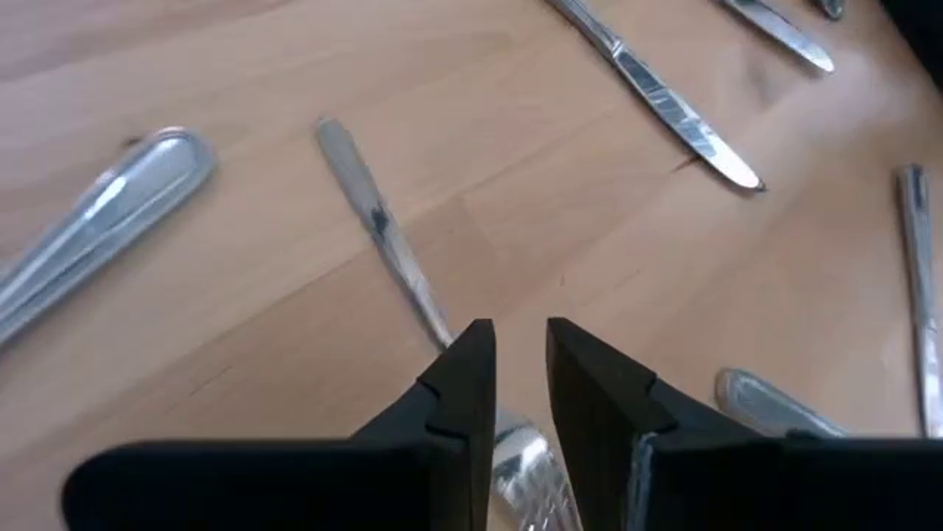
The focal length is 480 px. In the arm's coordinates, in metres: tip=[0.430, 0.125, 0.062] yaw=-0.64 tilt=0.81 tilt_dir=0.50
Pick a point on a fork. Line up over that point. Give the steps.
Fork: pixel (386, 242)
Where the gripper would land: (430, 376)
Error right in the picture ≈ -0.018 m
Error up in the picture ≈ 0.044 m
Picture right, in the arm's axes = (cos(yaw), sin(yaw)) = (cos(-0.64), sin(-0.64)) = (0.802, -0.597)
Picture up, in the arm's axes = (-sin(yaw), cos(yaw)) = (0.597, 0.802)
Move = error right · picture right + error up · picture up = -0.018 · (0.802, -0.597) + 0.044 · (0.597, 0.802) = (0.012, 0.046) m
Goal = tip + move = (0.430, 0.125) + (0.012, 0.046) = (0.442, 0.171) m
Length of the move = √(0.012² + 0.046²) = 0.048 m
Already lined up (within 0.02 m)? 0.048 ≥ 0.02, so no
